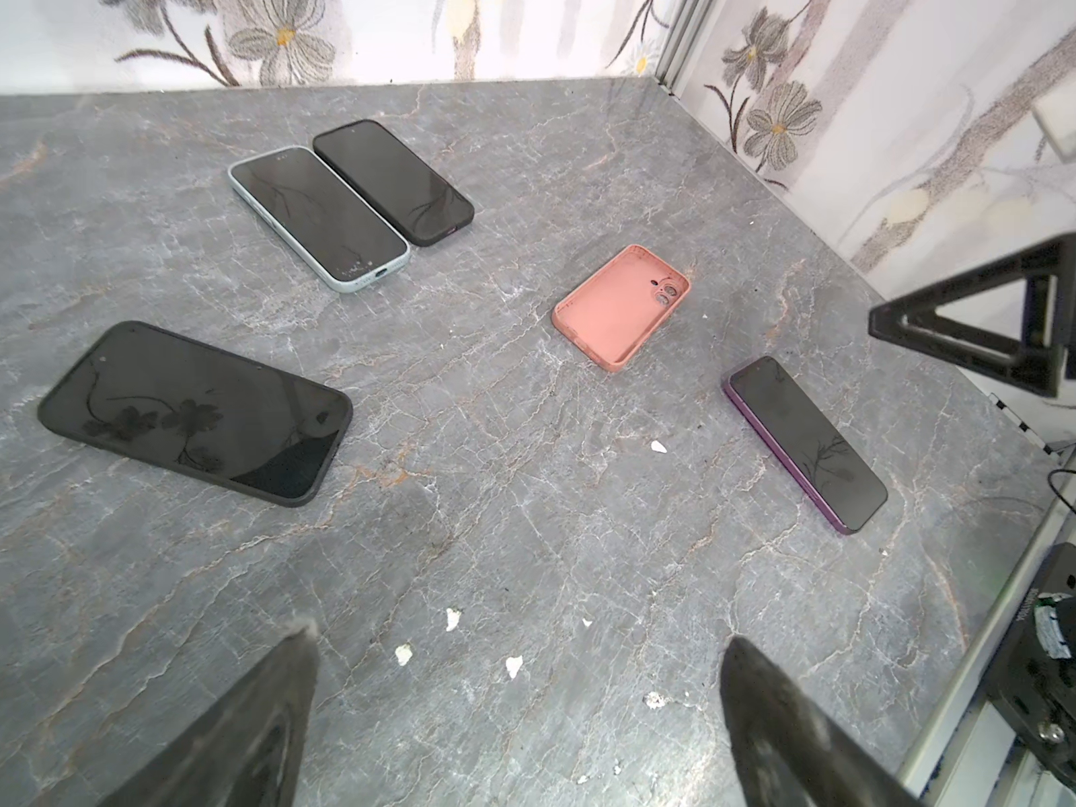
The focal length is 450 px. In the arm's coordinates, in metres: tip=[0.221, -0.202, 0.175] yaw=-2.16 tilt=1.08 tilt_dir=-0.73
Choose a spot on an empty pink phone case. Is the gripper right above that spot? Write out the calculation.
Empty pink phone case: pixel (623, 306)
Spot straight below the gripper: (427, 699)
Error right in the image ≈ 0.148 m
Error up in the image ≈ 0.286 m
Image right, in the arm's axes = (cos(yaw), sin(yaw)) = (cos(-2.16), sin(-2.16)) = (-0.556, -0.831)
Image up, in the arm's axes = (-sin(yaw), cos(yaw)) = (0.831, -0.556)
Move = error right × image right + error up × image up = 0.148 × (-0.556, -0.831) + 0.286 × (0.831, -0.556) = (0.155, -0.282) m
Goal = tip + move = (0.221, -0.202) + (0.155, -0.282) = (0.376, -0.484) m
Distance to move = √(0.155² + (-0.282)²) = 0.322 m
Lined up (within 0.02 m)? 0.322 ≥ 0.02, so no
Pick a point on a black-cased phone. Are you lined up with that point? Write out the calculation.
Black-cased phone: pixel (193, 412)
Spot straight below the gripper: (427, 699)
Error right in the image ≈ -0.150 m
Error up in the image ≈ 0.133 m
Image right, in the arm's axes = (cos(yaw), sin(yaw)) = (cos(-2.16), sin(-2.16)) = (-0.556, -0.831)
Image up, in the arm's axes = (-sin(yaw), cos(yaw)) = (0.831, -0.556)
Move = error right × image right + error up × image up = -0.150 × (-0.556, -0.831) + 0.133 × (0.831, -0.556) = (0.194, 0.051) m
Goal = tip + move = (0.221, -0.202) + (0.194, 0.051) = (0.415, -0.151) m
Distance to move = √(0.194² + 0.051²) = 0.201 m
Lined up (within 0.02 m)? 0.201 ≥ 0.02, so no
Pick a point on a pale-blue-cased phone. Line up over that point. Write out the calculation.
Pale-blue-cased phone: pixel (319, 217)
Spot straight below the gripper: (427, 699)
Error right in the image ≈ -0.119 m
Error up in the image ≈ 0.308 m
Image right, in the arm's axes = (cos(yaw), sin(yaw)) = (cos(-2.16), sin(-2.16)) = (-0.556, -0.831)
Image up, in the arm's axes = (-sin(yaw), cos(yaw)) = (0.831, -0.556)
Move = error right × image right + error up × image up = -0.119 × (-0.556, -0.831) + 0.308 × (0.831, -0.556) = (0.322, -0.072) m
Goal = tip + move = (0.221, -0.202) + (0.322, -0.072) = (0.543, -0.274) m
Distance to move = √(0.322² + (-0.072)²) = 0.330 m
Lined up before the move (within 0.02 m)? 0.330 ≥ 0.02, so no
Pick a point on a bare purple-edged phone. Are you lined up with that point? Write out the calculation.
Bare purple-edged phone: pixel (805, 444)
Spot straight below the gripper: (427, 699)
Error right in the image ≈ 0.294 m
Error up in the image ≈ 0.169 m
Image right, in the arm's axes = (cos(yaw), sin(yaw)) = (cos(-2.16), sin(-2.16)) = (-0.556, -0.831)
Image up, in the arm's axes = (-sin(yaw), cos(yaw)) = (0.831, -0.556)
Move = error right × image right + error up × image up = 0.294 × (-0.556, -0.831) + 0.169 × (0.831, -0.556) = (-0.023, -0.338) m
Goal = tip + move = (0.221, -0.202) + (-0.023, -0.338) = (0.198, -0.540) m
Distance to move = √((-0.023)² + (-0.338)²) = 0.339 m
Lined up (within 0.02 m)? 0.339 ≥ 0.02, so no
